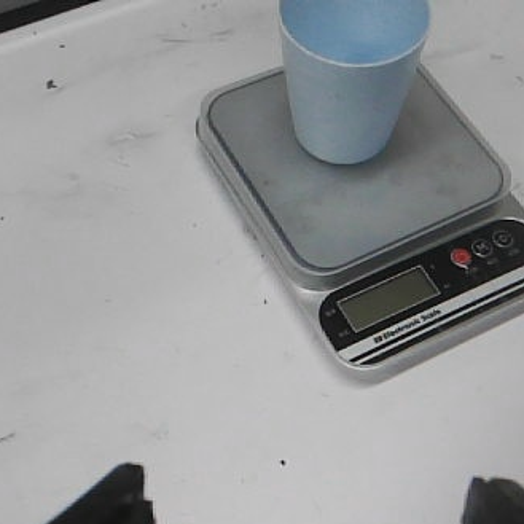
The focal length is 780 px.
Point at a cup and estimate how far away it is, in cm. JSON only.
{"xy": [338, 83], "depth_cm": 37.5}
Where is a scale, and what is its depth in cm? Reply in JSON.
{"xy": [405, 250], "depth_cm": 43.0}
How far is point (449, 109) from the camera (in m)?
0.470
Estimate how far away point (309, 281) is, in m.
0.415
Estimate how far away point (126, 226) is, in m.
0.463
